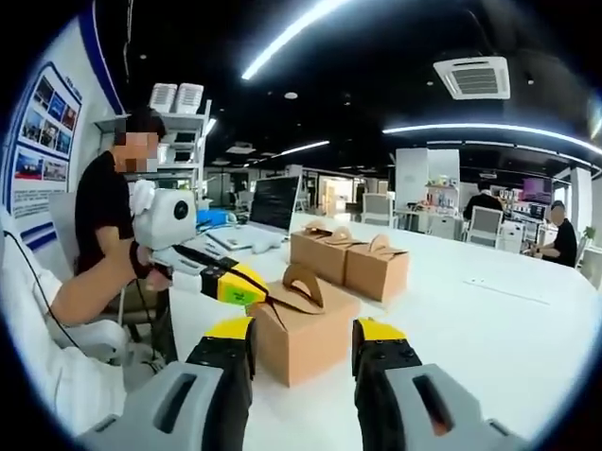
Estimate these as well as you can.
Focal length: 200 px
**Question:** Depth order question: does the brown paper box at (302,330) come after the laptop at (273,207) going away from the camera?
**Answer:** no

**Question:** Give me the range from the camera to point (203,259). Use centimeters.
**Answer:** Its depth is about 21.7 cm.

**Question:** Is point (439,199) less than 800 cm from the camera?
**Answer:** yes

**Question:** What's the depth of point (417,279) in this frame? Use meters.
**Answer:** Roughly 0.421 m.

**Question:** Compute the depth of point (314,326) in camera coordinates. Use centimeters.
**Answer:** Somewhere near 15.9 cm.

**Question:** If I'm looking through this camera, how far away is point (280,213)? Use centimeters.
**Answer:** It's 83.4 cm away.

